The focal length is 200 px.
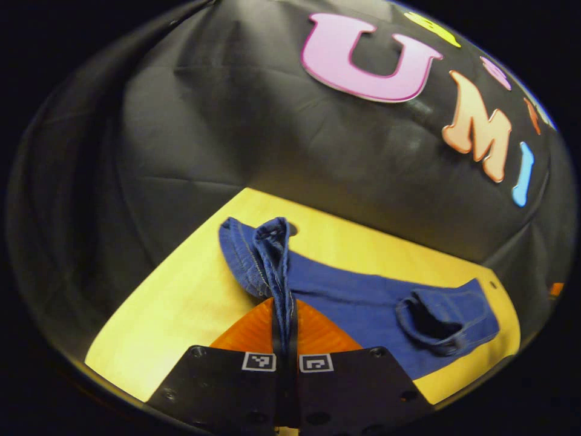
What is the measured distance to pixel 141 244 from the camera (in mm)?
503

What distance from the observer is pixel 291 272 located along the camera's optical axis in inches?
10.93

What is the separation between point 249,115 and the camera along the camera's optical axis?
0.39m

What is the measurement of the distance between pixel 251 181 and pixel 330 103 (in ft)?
0.97

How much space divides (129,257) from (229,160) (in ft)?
1.59

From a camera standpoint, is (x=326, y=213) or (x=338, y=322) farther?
(x=326, y=213)

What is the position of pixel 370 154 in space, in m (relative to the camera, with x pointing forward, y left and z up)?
(0.395, -0.181, 0.165)

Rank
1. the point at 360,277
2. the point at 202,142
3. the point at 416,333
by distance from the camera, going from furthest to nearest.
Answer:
the point at 202,142 → the point at 360,277 → the point at 416,333

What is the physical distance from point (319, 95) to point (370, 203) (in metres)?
0.32

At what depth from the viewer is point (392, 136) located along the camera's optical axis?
1.169 ft

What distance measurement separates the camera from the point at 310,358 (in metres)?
0.06

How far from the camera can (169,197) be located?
463 mm

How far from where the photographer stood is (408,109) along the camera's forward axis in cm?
30.6

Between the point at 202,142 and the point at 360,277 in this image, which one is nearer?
the point at 360,277

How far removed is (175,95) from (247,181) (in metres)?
0.34

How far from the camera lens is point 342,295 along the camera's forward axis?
25.6cm

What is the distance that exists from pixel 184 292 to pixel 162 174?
393 mm

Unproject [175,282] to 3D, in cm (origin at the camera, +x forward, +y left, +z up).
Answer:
(20.4, 14.8, -9.3)

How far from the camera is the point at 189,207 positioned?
493 mm

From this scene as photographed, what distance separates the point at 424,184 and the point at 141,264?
35.59 inches

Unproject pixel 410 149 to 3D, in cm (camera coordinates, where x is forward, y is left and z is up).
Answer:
(36.3, -27.9, 18.1)

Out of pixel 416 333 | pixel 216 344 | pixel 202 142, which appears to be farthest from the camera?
pixel 202 142

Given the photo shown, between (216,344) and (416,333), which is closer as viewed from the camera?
(216,344)
